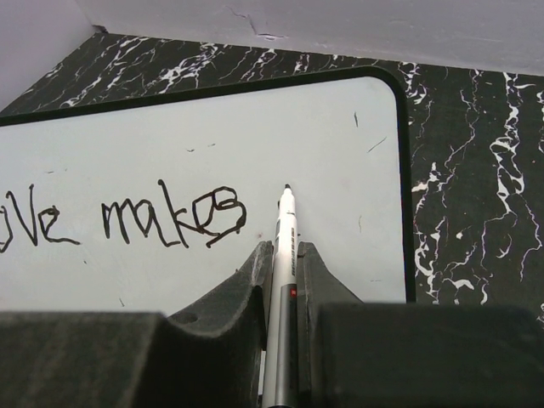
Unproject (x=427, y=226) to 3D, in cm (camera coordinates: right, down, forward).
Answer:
(14.6, 2.1, 33.3)

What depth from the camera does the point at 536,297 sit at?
0.897 feet

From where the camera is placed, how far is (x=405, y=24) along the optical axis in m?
0.47

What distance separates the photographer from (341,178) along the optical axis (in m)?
0.20

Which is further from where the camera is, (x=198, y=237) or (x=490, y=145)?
(x=490, y=145)

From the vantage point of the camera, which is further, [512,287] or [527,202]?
[527,202]

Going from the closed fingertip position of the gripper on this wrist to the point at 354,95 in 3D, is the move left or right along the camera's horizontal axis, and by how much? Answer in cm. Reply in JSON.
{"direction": "right", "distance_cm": 3.6}

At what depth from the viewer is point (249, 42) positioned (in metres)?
0.60

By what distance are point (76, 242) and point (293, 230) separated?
0.16 m

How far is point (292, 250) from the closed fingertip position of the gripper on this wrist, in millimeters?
3

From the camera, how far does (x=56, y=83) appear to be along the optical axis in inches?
25.24

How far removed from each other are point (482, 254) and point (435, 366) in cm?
32.4

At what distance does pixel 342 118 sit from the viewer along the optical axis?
19.0 centimetres

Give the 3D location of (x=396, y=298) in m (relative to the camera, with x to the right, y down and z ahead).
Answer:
(0.075, 0.057, 0.215)

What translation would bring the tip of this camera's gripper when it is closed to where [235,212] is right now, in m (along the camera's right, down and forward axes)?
(-0.026, -0.014, 0.068)

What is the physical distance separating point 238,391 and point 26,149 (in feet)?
0.76

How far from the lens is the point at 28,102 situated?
2.042 feet

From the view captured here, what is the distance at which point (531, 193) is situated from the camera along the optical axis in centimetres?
32.9

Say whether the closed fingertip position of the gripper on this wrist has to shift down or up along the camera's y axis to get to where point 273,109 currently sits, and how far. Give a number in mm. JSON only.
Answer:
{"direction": "up", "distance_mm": 69}

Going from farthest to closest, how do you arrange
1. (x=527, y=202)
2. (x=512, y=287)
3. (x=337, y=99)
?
(x=527, y=202) > (x=512, y=287) > (x=337, y=99)

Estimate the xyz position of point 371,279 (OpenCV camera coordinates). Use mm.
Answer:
(59, 45, 214)

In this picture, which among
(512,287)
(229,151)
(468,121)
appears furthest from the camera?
(468,121)

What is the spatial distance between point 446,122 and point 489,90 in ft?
0.26

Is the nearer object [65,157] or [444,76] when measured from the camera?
[65,157]

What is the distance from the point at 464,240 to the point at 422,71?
0.846ft

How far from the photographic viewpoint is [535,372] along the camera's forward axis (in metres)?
0.03

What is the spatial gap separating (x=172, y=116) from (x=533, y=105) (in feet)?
1.32
